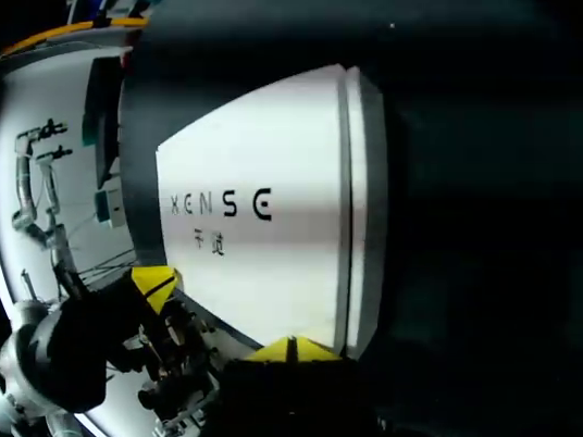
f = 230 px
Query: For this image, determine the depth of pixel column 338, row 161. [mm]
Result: 80 mm
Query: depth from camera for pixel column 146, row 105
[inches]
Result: 12.8 in
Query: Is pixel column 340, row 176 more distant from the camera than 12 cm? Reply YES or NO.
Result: NO
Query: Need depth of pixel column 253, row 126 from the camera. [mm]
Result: 97 mm
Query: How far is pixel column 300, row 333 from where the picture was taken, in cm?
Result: 9.8 cm
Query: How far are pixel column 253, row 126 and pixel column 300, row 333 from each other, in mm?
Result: 98 mm
